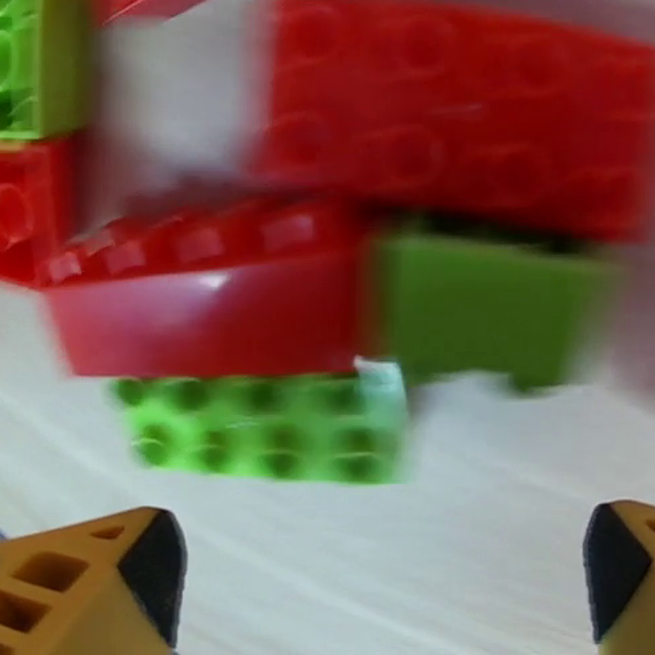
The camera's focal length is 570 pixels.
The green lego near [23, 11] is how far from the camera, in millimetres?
83 mm.
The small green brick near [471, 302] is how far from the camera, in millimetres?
76 mm.
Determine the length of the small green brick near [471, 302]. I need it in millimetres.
30 mm.
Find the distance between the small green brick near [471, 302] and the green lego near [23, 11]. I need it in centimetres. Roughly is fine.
10 cm.
